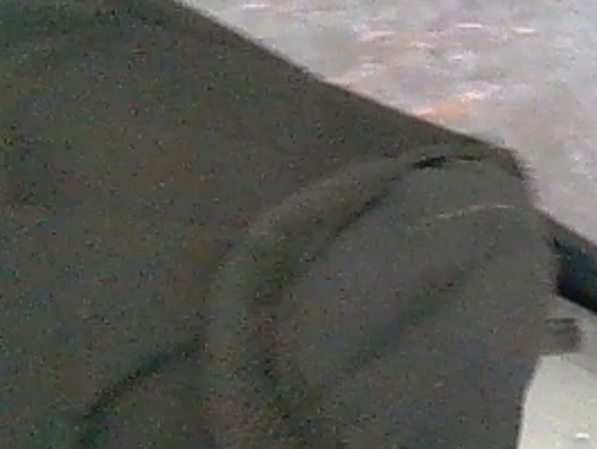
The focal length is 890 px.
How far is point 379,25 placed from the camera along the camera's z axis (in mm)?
439

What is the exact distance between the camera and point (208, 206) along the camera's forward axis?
32.6cm

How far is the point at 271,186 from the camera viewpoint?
0.330 metres

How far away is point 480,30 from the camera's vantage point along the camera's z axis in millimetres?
449

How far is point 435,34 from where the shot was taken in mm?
444
